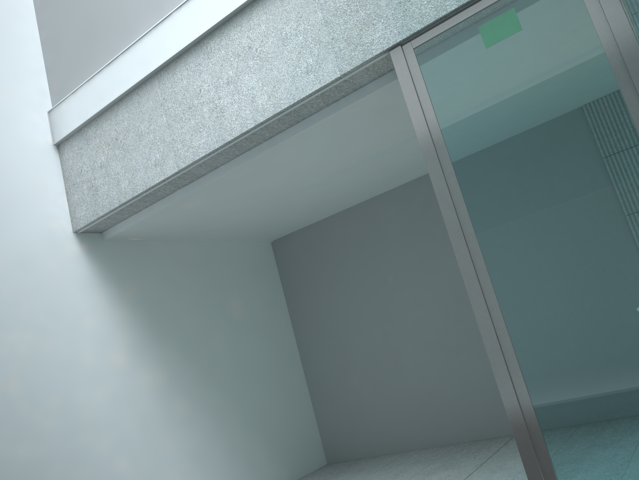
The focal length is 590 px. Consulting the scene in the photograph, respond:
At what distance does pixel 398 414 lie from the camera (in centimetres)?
474

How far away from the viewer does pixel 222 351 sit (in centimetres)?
458

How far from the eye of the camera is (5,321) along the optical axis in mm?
3335

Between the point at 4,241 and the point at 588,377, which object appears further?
the point at 4,241

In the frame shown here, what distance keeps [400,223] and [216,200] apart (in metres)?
1.60

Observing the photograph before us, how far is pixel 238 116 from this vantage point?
3054 millimetres

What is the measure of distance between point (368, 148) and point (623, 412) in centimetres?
211

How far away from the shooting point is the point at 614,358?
2076 mm

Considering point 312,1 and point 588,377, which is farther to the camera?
point 312,1

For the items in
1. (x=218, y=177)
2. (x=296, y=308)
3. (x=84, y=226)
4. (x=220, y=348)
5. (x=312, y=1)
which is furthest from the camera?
(x=296, y=308)

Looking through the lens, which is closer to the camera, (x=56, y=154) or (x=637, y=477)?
(x=637, y=477)

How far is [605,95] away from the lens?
210 centimetres

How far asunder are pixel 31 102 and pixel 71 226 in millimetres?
886

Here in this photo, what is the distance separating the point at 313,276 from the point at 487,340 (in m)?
2.99

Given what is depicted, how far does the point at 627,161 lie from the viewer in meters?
2.05

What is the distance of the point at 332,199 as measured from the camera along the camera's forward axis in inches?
182

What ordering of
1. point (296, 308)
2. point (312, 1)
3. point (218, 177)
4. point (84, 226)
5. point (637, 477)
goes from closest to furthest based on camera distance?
point (637, 477), point (312, 1), point (218, 177), point (84, 226), point (296, 308)

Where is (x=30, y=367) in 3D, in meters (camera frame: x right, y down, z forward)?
(-1.63, 0.72, 3.37)

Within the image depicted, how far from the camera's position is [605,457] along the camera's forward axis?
2092mm

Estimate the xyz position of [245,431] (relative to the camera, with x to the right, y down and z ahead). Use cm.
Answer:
(-56, 144, 450)

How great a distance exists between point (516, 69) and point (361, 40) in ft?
2.36

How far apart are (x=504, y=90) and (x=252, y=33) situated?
136 cm

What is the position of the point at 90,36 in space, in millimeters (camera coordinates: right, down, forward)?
(-1483, -1318, 3812)
